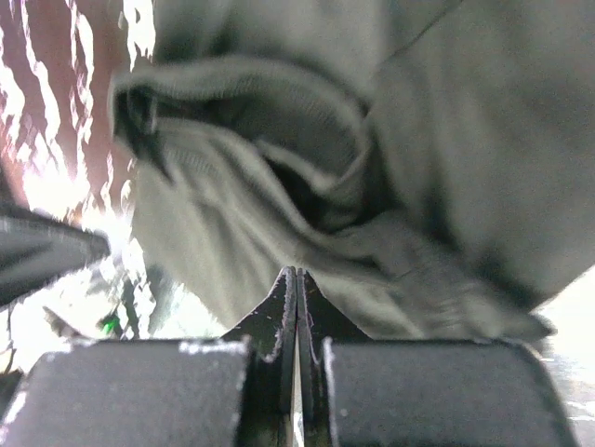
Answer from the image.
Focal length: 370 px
Input: Tell me how far it is between the surface at (x=416, y=276) and the surface at (x=228, y=169).
[a] 6.8 in [b] 19.6 in [c] 4.0 in [d] 11.5 in
Output: c
Input: What depth does the camera see the surface at (x=228, y=169) at?
[a] 7.0 in [b] 29.3 in [c] 18.1 in [d] 11.2 in
Output: a
Input: So how far away from us is the surface at (x=109, y=330) in this picture?
[a] 18.3 in [b] 27.4 in [c] 12.2 in
Output: a
Input: Camera distance of the surface at (x=416, y=276)?
[a] 19.7 in [b] 3.6 in [c] 11.2 in [d] 6.3 in
Output: d
Input: Find the real distance, not the image one, between the surface at (x=452, y=285) and the surface at (x=314, y=176).
[a] 2.1 in [b] 1.5 in [c] 3.0 in
Output: c
Input: Guess how far the surface at (x=452, y=285) is from the lens.
[a] 11.6 in [b] 21.4 in [c] 3.4 in [d] 6.3 in
Output: d
Input: depth from camera for the surface at (x=314, y=176)
[a] 6.4 in [b] 4.2 in
Output: a
